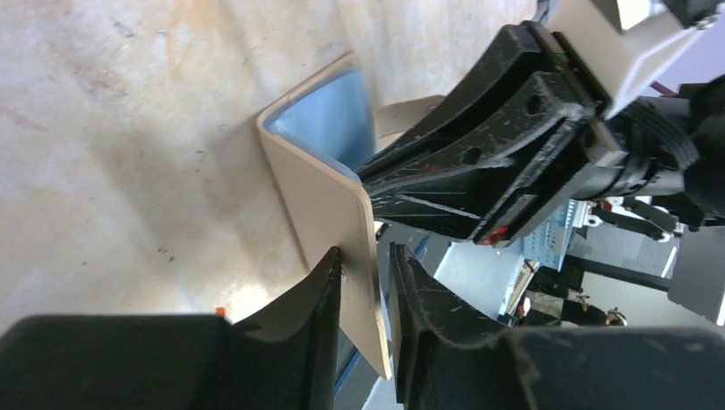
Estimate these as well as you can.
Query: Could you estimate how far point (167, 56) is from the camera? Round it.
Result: 13 centimetres
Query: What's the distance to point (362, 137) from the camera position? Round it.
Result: 23 centimetres
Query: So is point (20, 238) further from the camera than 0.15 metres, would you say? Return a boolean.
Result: false
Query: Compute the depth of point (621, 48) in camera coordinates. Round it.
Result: 14 centimetres
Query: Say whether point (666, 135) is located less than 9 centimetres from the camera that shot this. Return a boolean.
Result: false
